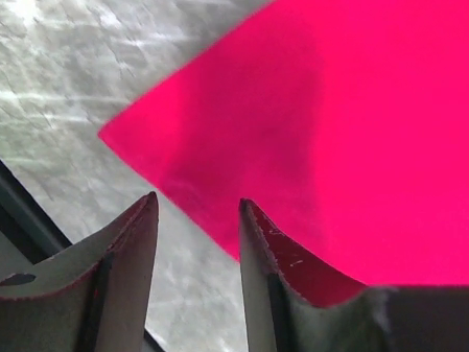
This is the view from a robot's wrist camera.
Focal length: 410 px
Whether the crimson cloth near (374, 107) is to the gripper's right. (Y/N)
Y
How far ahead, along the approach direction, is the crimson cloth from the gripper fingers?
Roughly 16 millimetres.
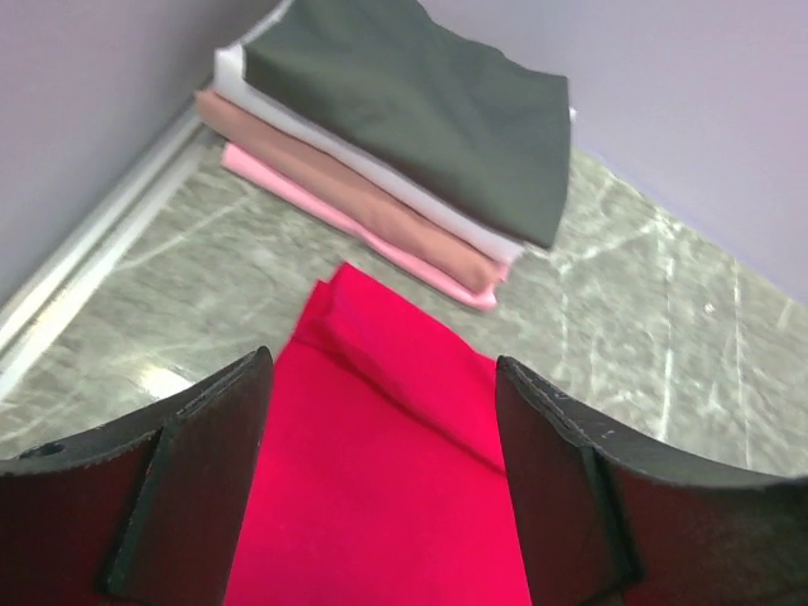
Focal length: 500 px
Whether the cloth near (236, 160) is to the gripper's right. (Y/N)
N
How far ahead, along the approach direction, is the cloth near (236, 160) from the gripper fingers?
Roughly 243 millimetres.
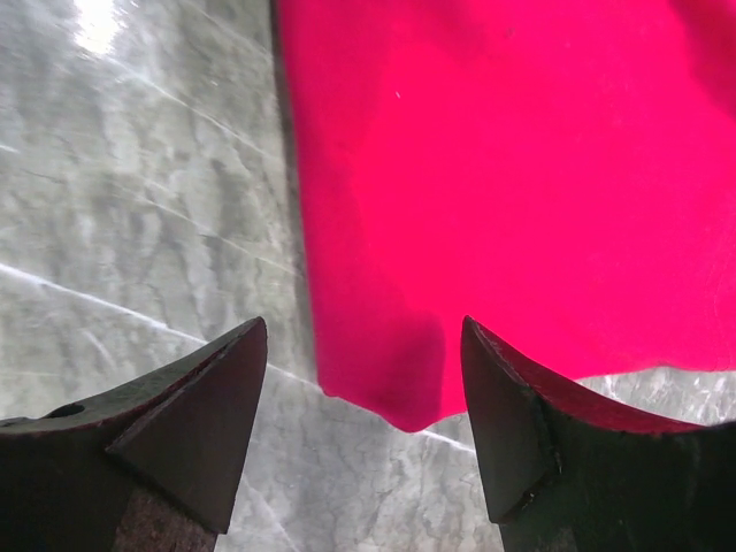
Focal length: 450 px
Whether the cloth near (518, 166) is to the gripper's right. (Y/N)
Y
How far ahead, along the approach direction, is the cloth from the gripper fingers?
Roughly 69 millimetres.
